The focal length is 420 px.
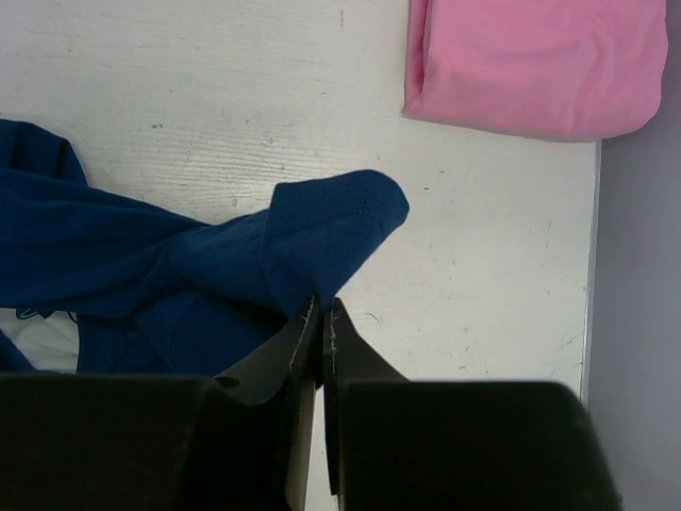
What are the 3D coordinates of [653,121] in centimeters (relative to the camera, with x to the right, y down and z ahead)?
(30.7, -13.7, 40.3)

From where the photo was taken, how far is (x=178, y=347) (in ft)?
0.646

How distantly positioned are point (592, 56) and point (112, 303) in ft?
1.412

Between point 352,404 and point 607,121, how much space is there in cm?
43.8

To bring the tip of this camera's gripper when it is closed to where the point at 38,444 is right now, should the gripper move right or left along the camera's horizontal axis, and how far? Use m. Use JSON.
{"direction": "left", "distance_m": 0.017}

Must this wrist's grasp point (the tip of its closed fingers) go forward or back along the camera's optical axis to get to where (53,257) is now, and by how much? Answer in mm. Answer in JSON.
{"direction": "forward", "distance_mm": 98}

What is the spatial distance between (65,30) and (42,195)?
0.410 feet

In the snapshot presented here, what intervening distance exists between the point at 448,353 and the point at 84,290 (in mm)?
303

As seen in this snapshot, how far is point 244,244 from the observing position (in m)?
0.171

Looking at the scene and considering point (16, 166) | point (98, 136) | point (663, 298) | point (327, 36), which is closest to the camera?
point (16, 166)

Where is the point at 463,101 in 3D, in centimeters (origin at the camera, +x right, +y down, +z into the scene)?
(10.1, -13.2, 34.0)

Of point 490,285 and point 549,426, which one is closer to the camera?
point 549,426

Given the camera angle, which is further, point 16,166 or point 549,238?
point 549,238

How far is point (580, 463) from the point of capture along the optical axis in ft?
0.102

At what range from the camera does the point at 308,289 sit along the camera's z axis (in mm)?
145

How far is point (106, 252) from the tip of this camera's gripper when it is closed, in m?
0.181

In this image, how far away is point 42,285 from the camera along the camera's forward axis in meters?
0.249

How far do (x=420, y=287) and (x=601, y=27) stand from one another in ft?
0.907

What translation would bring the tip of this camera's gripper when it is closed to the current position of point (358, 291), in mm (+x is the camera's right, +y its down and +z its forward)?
(21, 9, 212)

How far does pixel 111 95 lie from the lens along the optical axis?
0.293 meters

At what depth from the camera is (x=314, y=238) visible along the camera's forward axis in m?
0.151

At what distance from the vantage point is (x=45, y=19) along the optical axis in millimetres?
278

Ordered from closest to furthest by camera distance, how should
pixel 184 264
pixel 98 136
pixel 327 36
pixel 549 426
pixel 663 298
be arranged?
1. pixel 549 426
2. pixel 184 264
3. pixel 98 136
4. pixel 327 36
5. pixel 663 298

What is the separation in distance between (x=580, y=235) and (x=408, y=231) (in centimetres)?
19.5

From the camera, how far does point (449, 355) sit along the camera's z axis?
0.395 m

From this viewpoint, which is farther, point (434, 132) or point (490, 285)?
point (490, 285)

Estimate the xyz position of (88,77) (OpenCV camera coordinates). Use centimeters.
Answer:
(-17.6, -12.9, 28.8)
